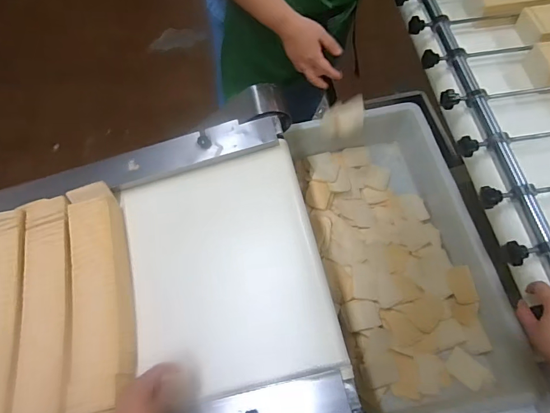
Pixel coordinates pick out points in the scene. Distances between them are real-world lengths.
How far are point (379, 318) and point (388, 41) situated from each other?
2.618 ft

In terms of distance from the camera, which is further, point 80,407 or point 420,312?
point 420,312

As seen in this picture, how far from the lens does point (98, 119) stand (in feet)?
6.697

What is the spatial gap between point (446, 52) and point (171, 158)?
1.903 feet

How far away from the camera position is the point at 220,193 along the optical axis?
2.517ft

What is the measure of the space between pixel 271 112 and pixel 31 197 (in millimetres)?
494

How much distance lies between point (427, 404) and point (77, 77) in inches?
87.29

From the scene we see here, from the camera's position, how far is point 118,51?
2224 mm

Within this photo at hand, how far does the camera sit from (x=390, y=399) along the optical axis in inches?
33.01

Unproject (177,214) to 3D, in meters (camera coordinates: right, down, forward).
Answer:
(-0.190, 0.013, 0.763)

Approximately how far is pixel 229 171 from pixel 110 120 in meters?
1.537

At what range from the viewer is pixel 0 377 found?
627 millimetres

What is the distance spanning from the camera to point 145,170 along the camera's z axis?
777 mm

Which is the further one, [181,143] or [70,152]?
[70,152]

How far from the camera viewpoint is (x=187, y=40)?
2295mm

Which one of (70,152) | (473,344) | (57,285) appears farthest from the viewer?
(70,152)

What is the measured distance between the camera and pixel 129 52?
87.51 inches

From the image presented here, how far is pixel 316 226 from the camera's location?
0.909 meters

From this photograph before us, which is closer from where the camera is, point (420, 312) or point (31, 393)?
point (31, 393)

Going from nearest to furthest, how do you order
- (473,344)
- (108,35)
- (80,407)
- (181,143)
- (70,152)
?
(80,407) → (181,143) → (473,344) → (70,152) → (108,35)

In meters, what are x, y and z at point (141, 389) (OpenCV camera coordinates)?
(-0.166, 0.224, 0.502)

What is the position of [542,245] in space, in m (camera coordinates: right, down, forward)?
(0.389, 0.055, 0.598)

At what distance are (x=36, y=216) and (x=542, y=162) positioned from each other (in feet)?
3.170
